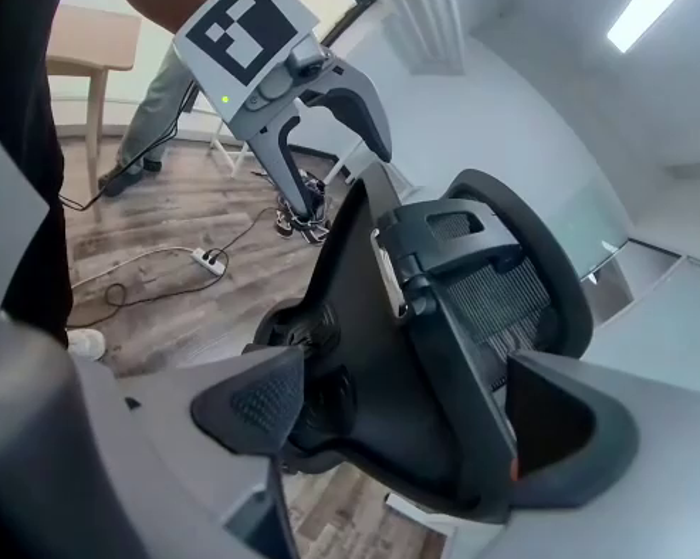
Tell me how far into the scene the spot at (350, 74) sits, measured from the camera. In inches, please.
Approximately 5.4in
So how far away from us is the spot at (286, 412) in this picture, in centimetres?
Approximately 8.4cm
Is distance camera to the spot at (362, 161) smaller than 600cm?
Yes
